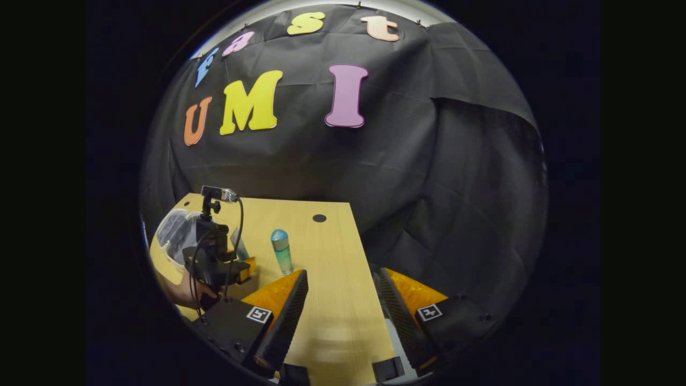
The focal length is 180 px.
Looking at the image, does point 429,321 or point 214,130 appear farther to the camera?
point 214,130

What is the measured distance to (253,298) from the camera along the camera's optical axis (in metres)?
0.093

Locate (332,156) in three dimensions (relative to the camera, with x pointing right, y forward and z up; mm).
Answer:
(-41, 794, 285)

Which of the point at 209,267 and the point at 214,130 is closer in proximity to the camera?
the point at 209,267

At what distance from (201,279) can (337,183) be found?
2.467 feet

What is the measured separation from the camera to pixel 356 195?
91.2 centimetres

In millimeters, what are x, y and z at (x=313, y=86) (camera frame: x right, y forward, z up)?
(-124, 604, 632)

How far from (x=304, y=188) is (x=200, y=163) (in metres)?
0.628

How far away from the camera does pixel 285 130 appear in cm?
70.6

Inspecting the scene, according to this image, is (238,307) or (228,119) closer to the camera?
(238,307)

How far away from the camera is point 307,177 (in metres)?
0.839

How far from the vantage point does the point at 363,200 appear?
0.929m

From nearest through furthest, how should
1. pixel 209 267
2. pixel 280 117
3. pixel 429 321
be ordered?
pixel 429 321 → pixel 209 267 → pixel 280 117

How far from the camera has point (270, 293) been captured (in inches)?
4.10

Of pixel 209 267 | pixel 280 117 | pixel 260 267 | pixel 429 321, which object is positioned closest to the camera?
pixel 429 321

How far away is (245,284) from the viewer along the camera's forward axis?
397 mm

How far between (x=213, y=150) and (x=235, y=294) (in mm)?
804

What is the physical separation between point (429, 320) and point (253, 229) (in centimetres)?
69.7

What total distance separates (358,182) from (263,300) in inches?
32.49

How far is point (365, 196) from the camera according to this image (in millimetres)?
919

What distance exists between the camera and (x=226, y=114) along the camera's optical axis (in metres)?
0.623

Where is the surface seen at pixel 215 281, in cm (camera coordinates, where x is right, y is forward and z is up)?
(-23.1, 23.3, -15.0)

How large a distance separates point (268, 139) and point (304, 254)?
0.607 m
